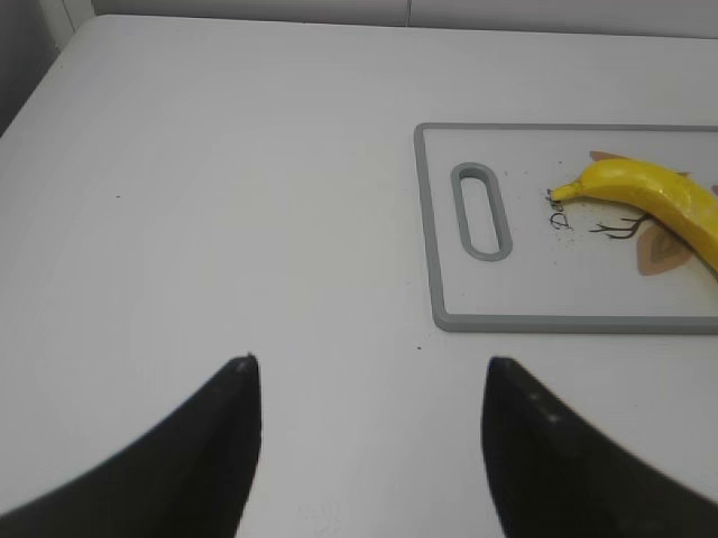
Locate the board and estimate the distance from the camera (metres). Not visible? Then just say 'None'.
Answer:
(x=432, y=224), 0.45 m
The point at (x=506, y=516) — depth? In metres, please.
Answer:
0.11 m
Checking: how far is the point at (x=394, y=312) from my camera right now? In metres, please.
Answer:
0.40 m
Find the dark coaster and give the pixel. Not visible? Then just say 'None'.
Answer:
None
